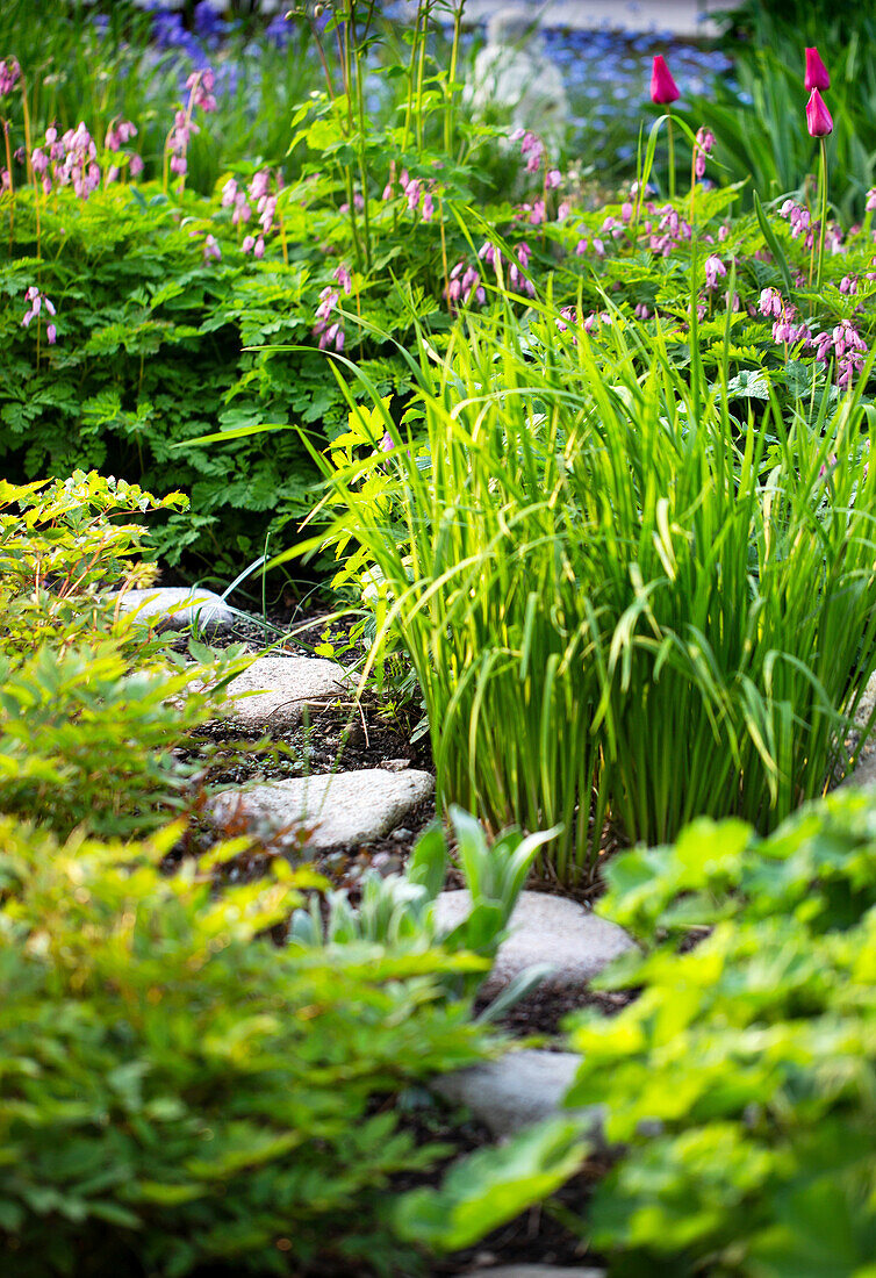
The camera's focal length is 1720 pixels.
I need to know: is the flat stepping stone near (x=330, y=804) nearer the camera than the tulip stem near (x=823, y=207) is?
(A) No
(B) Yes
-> (B) Yes
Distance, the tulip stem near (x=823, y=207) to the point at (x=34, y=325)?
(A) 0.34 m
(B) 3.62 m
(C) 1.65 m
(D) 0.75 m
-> (C) 1.65 m
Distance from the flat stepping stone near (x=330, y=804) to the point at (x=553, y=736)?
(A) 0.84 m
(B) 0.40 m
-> (B) 0.40 m
